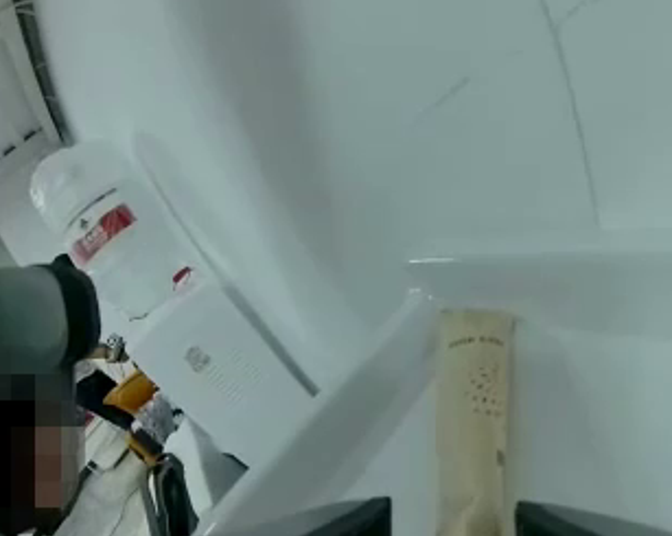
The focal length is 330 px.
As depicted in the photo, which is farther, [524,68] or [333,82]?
[333,82]

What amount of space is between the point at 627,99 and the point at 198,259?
97.9cm

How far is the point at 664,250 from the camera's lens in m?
0.10

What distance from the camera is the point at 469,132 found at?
7.32 inches

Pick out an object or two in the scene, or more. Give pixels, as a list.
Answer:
- sachet [478,434]

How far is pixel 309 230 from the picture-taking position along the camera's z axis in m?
0.41

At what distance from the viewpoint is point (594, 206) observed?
0.14 metres

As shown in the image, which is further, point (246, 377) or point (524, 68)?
point (246, 377)

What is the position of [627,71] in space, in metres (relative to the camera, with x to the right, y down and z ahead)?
(0.112, -0.095, 0.100)

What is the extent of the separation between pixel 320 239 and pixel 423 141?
0.677 feet

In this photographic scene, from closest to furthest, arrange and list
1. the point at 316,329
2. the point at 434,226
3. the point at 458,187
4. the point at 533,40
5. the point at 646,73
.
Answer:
the point at 646,73 → the point at 533,40 → the point at 458,187 → the point at 434,226 → the point at 316,329

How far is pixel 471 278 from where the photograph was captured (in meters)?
0.21

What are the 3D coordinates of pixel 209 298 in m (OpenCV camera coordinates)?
(-0.322, 0.069, 0.878)

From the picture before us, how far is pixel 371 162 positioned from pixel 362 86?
58 mm

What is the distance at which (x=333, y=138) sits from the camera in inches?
11.31

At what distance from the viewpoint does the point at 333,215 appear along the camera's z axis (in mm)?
352

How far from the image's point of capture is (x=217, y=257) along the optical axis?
2.852 feet

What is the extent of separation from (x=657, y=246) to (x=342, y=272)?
0.33 m
